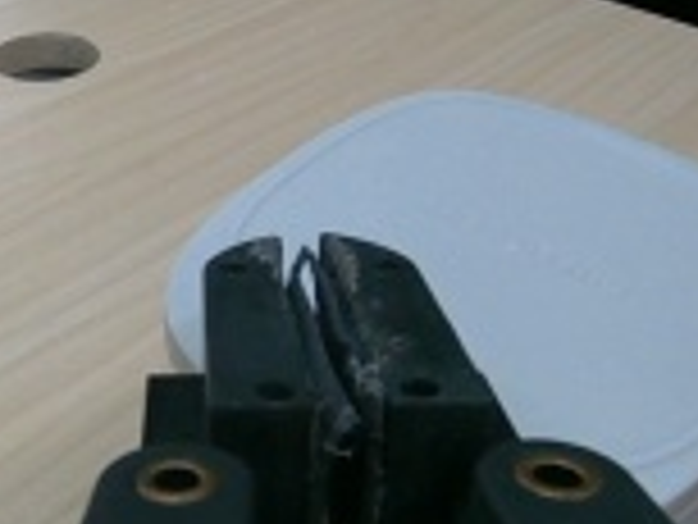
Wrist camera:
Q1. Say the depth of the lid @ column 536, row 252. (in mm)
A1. 143 mm.

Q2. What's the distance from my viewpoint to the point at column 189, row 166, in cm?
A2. 36.7 cm.

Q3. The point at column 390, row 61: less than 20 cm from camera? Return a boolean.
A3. False

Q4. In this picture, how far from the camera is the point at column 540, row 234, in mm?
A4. 148 mm.

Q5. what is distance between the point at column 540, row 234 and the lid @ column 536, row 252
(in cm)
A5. 0.5 cm.

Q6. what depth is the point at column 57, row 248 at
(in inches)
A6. 12.5 in.

